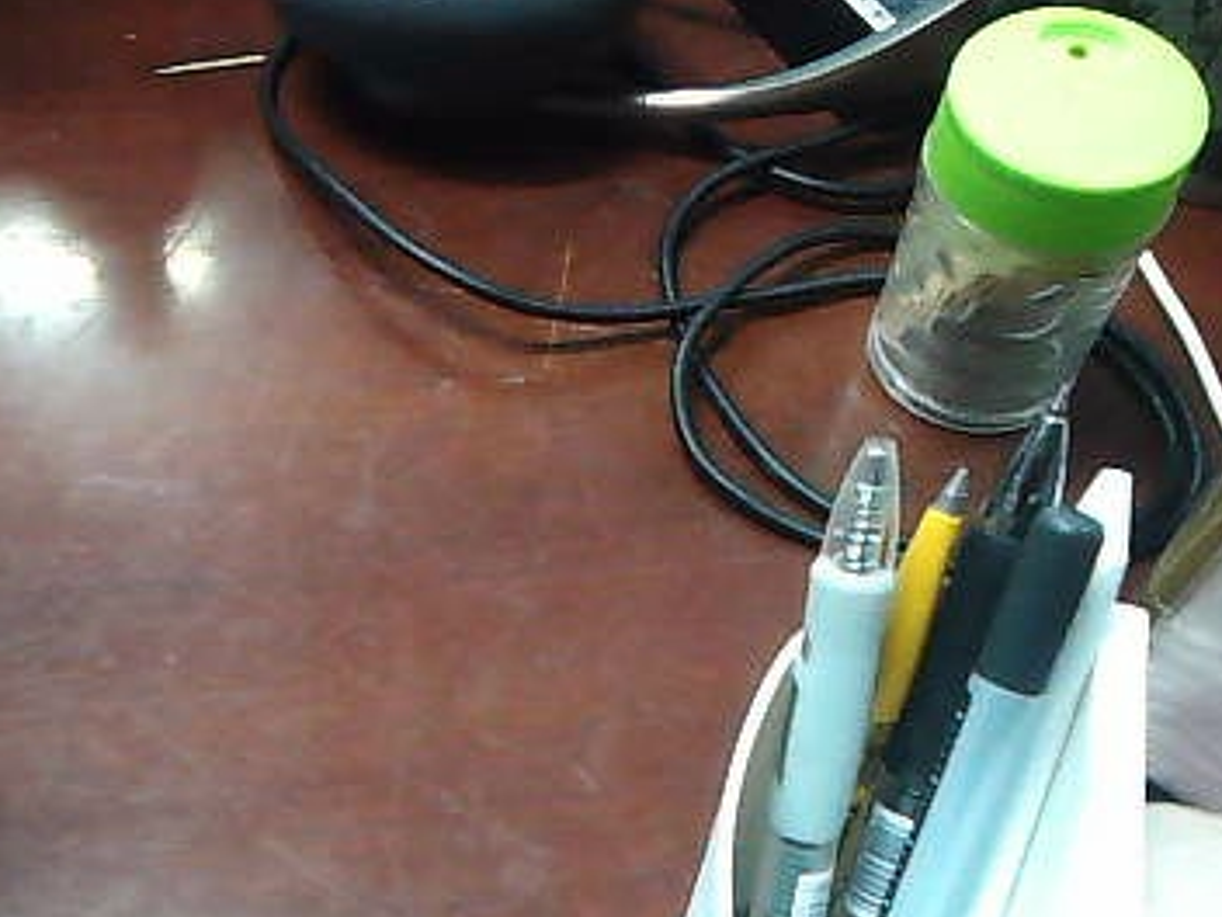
The distance between the lens and the green lid is 31.1 cm.
Measured across, the green lid comes to 4.7 cm.
